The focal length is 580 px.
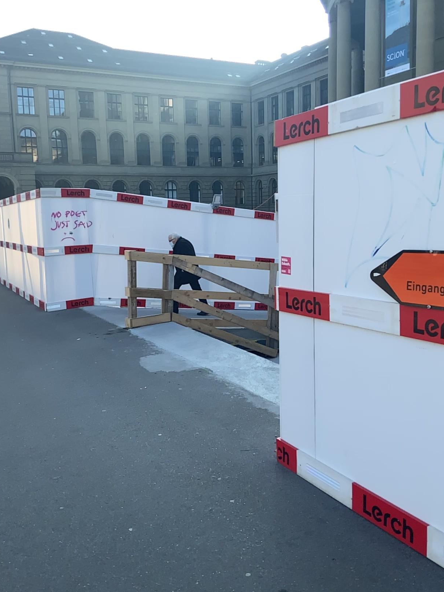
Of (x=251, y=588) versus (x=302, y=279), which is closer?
(x=251, y=588)

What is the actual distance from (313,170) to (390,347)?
1.04m

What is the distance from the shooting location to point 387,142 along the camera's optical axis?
262cm

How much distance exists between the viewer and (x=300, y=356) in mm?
3324

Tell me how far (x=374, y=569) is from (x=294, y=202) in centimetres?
189

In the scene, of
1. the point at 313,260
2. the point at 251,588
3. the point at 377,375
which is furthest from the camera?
the point at 313,260

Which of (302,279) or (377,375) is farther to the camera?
(302,279)

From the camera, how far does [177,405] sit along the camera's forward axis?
476cm

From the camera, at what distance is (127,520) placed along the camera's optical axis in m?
3.03

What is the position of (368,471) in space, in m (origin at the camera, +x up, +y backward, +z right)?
(-0.88, -2.93, 0.74)

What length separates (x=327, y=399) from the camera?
3192 millimetres

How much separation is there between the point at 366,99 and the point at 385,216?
22.6 inches

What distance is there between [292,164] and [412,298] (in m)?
1.15

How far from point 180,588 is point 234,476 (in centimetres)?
104

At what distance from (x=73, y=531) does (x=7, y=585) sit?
0.43 m

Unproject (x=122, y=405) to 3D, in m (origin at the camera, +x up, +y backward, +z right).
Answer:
(-0.89, -4.79, -0.81)

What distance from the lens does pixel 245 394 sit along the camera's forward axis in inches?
196

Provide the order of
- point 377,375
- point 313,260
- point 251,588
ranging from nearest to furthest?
point 251,588 → point 377,375 → point 313,260

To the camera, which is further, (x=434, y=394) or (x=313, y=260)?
(x=313, y=260)

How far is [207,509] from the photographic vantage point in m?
3.10

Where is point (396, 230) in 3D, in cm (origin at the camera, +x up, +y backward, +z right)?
(30, -260, 79)

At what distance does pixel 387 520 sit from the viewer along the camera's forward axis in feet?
9.16

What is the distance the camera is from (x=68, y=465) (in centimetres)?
368
